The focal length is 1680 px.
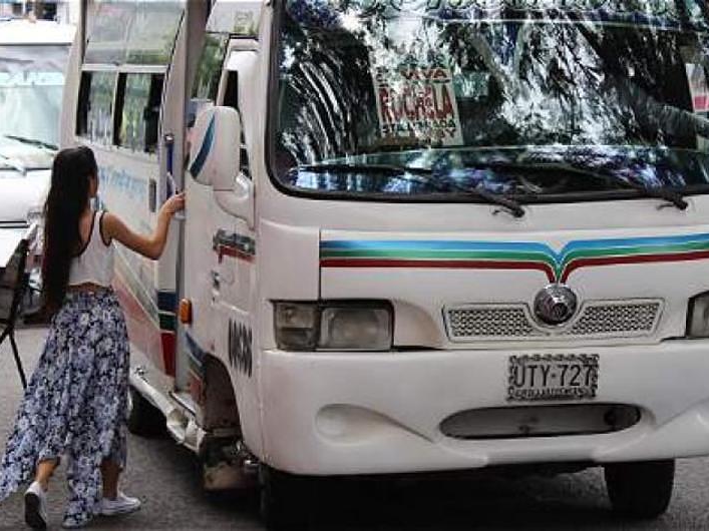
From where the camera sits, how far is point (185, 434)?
7475 millimetres

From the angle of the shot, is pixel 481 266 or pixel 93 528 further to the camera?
pixel 93 528

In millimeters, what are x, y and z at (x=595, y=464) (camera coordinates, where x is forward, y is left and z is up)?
(6361, -913, -755)

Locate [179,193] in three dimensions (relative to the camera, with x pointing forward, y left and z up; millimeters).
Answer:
(7745, 809, 331)

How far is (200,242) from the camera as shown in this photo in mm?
7400

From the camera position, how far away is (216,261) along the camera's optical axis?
7055mm

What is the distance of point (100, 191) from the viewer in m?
9.67

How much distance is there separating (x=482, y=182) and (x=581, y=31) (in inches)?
34.2

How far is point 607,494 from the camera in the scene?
7773mm

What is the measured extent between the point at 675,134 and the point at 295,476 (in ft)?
6.55

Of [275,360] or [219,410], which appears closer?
[275,360]

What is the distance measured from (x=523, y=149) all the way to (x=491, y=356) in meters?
0.83

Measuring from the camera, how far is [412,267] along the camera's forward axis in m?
6.02

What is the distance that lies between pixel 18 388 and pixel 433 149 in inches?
225

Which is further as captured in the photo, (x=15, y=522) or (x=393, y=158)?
(x=15, y=522)

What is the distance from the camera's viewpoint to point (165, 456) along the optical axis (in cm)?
891

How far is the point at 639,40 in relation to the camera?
22.0ft

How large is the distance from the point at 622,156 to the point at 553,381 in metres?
0.93

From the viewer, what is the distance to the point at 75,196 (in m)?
7.09

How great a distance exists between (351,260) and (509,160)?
2.54ft

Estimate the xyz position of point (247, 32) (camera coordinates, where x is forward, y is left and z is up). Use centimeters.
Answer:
(677, 43, 94)
